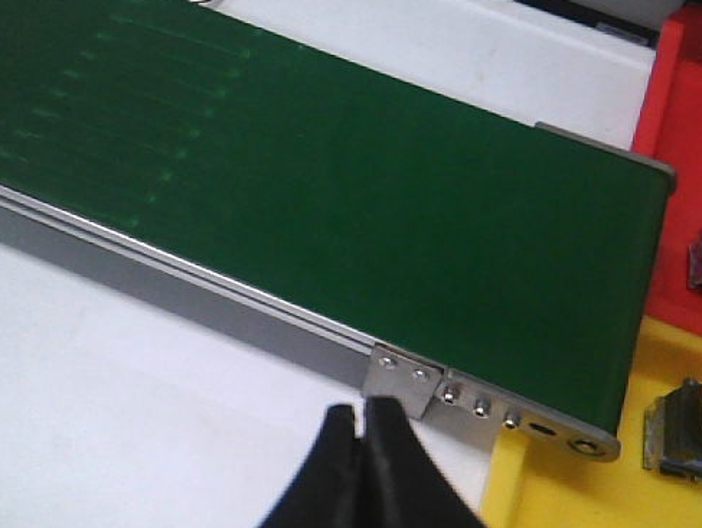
The point at [525, 208] has a depth from the camera of 36 cm.
Comparing the point at [12, 211] and the point at [474, 39], the smaller distance from the camera belongs to the point at [12, 211].
The camera's distance to the point at [417, 196] comes out to 35 cm.
In this image, the depth of the point at [525, 419] is roughly 31 cm.
